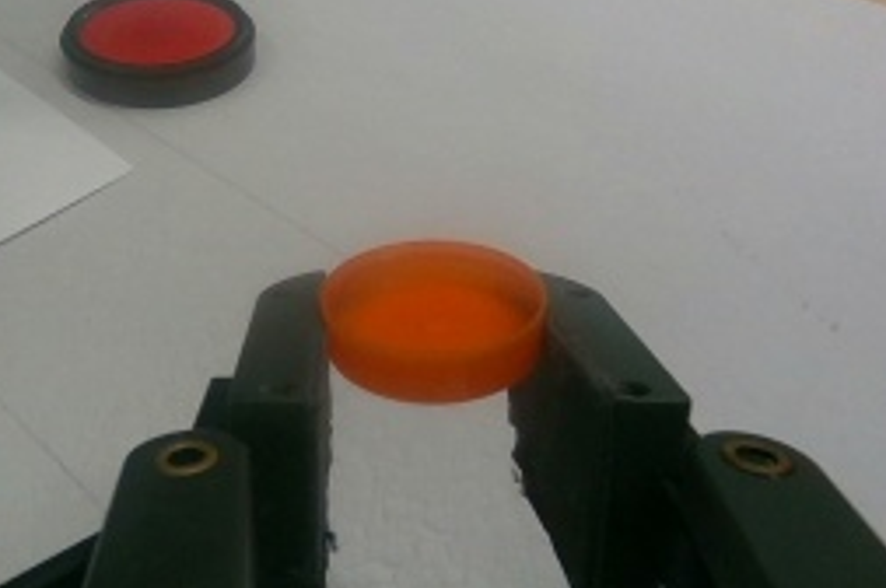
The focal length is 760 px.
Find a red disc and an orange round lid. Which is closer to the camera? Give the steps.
Red disc: at (159, 29), depth: about 27.6 cm
Orange round lid: at (432, 302), depth: about 10.5 cm
Compare the depths: 10.5 < 27.6
Closer to the camera: orange round lid
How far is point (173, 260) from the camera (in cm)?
20.9
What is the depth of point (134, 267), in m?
0.207
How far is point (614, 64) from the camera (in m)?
0.295
